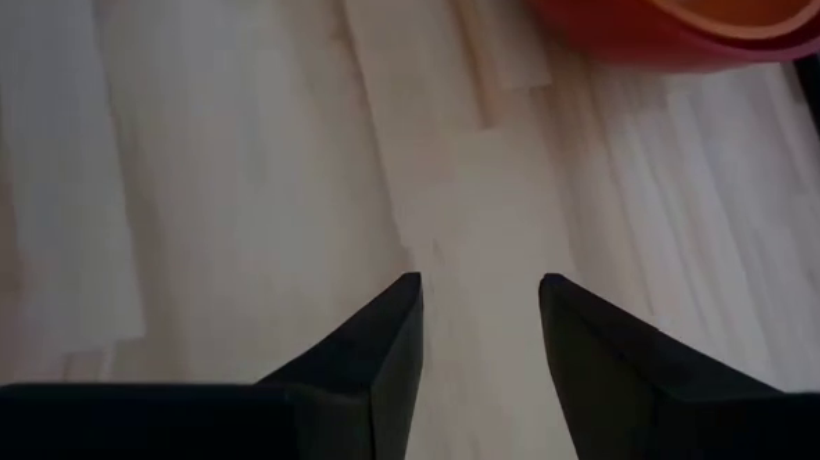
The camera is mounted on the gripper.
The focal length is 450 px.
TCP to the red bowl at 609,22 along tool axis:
0.170 m
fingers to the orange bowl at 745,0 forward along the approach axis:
0.223 m
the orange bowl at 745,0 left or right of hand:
right
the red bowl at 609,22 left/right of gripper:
right
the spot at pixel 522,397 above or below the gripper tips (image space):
below
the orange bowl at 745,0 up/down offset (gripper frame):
0.082 m up
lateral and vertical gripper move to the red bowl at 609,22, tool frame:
0.083 m right, then 0.066 m up
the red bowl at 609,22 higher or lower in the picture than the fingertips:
higher
